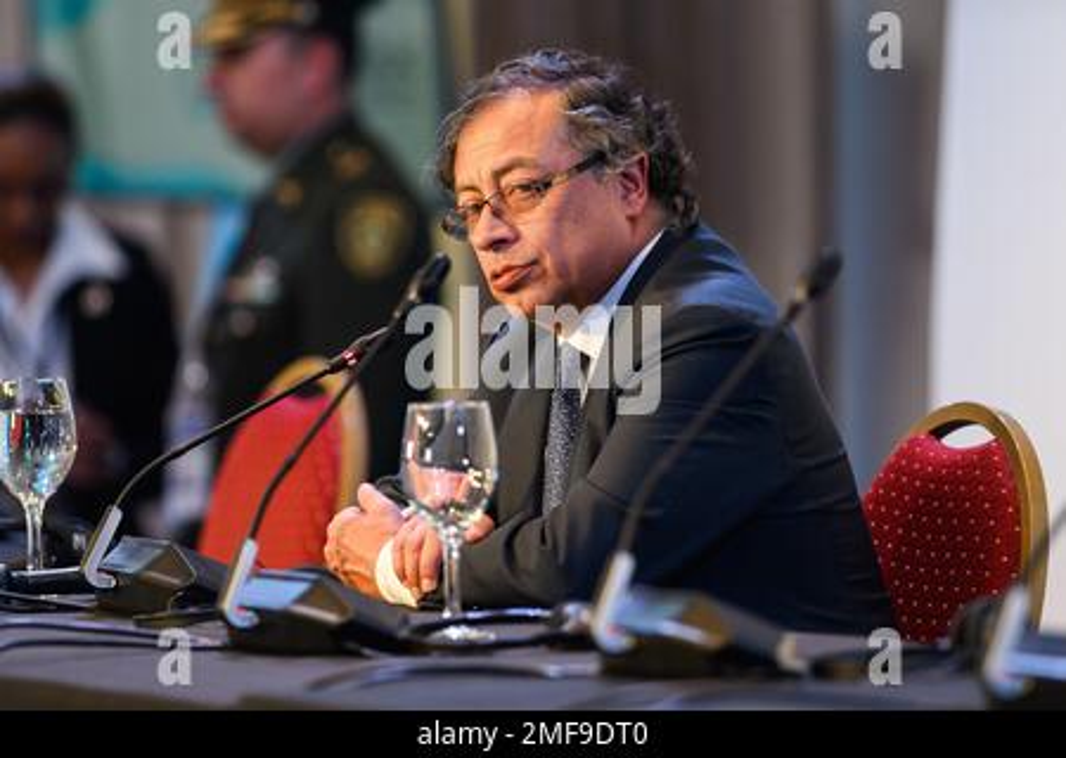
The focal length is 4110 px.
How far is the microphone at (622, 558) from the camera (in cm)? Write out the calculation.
Opposite edges: (824, 251), (600, 654)
Physical span across the view ≈ 39.4 cm
Apparent span = √((824 − 600)² + (654 − 251)²) = 461 px
Distance = focal length × physical span / apparent span = 4110 × 39.4 / 461 = 351.3 cm
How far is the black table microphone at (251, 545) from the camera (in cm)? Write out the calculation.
Opposite edges: (440, 252), (250, 645)
Physical span across the view ≈ 42.0 cm
Apparent span = √((440 − 250)² + (645 − 252)²) = 437 px
Distance = focal length × physical span / apparent span = 4110 × 42.0 / 437 = 395.0 cm
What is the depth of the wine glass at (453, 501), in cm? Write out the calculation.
Opposite edges: (450, 400), (450, 640)
Physical span across the view ≈ 23.7 cm
Apparent span = 640 − 400 = 240 px
Distance = focal length × physical span / apparent span = 4110 × 23.7 / 240 = 405.9 cm
